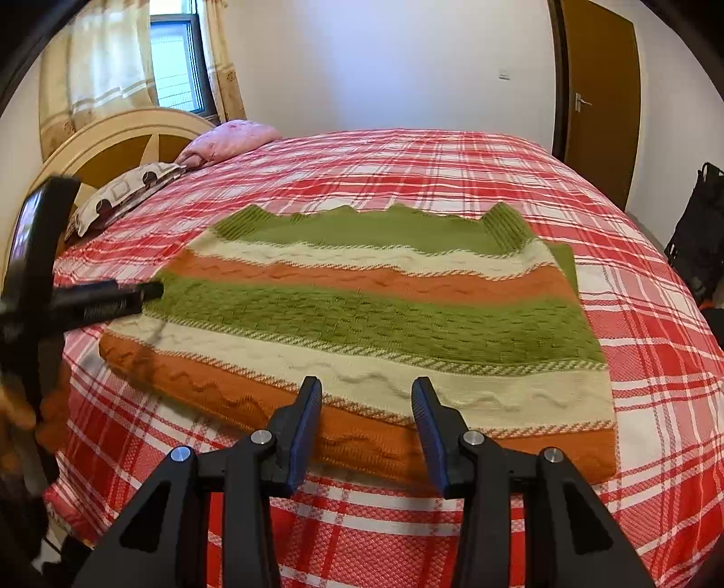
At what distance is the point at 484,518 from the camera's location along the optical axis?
1.78 inches

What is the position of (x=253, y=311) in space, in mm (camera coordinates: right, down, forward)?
(-83, 0, 197)

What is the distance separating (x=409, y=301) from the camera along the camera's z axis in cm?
18.6

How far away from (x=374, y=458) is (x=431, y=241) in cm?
20.3

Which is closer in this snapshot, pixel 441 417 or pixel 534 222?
pixel 441 417

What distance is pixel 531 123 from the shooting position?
1.51m

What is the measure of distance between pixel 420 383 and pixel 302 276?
14.8cm

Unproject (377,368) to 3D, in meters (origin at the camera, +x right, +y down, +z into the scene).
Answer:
(0.007, 0.031, 0.150)

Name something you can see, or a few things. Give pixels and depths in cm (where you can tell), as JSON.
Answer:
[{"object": "black bag", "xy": [696, 235]}, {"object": "pink pillow", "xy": [231, 140], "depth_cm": 112.6}, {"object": "red-and-white plaid bed cover", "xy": [407, 171], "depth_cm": 48.1}, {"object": "patterned pillow", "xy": [122, 194]}, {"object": "brown door", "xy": [602, 103]}, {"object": "knitted sweater", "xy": [362, 316], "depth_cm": 18.1}]

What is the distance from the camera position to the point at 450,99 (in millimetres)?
1591

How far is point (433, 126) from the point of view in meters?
1.78

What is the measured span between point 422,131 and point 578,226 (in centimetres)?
101.3

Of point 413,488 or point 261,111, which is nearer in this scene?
point 413,488

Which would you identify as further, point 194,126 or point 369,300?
point 194,126

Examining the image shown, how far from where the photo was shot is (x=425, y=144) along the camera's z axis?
728mm

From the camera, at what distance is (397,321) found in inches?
6.88

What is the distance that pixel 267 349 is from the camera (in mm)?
168

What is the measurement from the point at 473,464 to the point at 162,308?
0.28 meters
